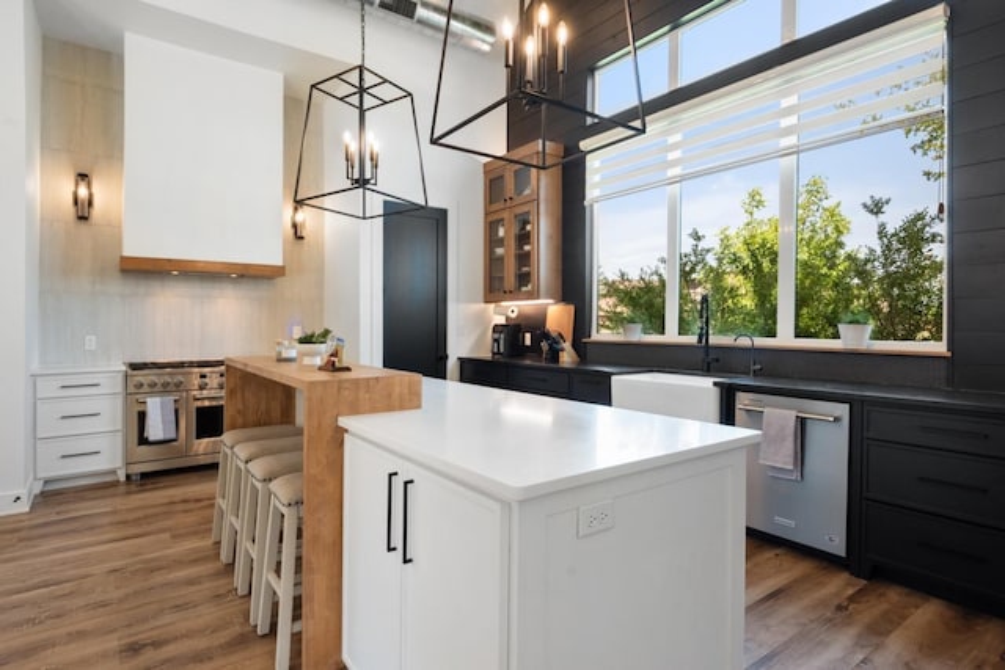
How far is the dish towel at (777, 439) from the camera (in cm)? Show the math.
Opposite edges: (780, 408), (780, 478)
Actual size ≈ 36.7 cm
Size in pixels = 478 − 408 = 70 px
Focal length ≈ 550 px
Depth = focal length × actual size ÷ size in pixels = 550 × 36.7 ÷ 70 = 288.4 cm
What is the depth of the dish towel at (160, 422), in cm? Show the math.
Opposite edges: (160, 395), (160, 442)
Actual size ≈ 36.1 cm
Size in pixels = 442 − 395 = 47 px
Depth = focal length × actual size ÷ size in pixels = 550 × 36.1 ÷ 47 = 422.4 cm
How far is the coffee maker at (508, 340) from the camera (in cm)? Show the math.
Opposite edges: (506, 324), (506, 357)
Actual size ≈ 33.1 cm
Size in pixels = 357 − 324 = 33 px
Depth = focal length × actual size ÷ size in pixels = 550 × 33.1 ÷ 33 = 551.7 cm
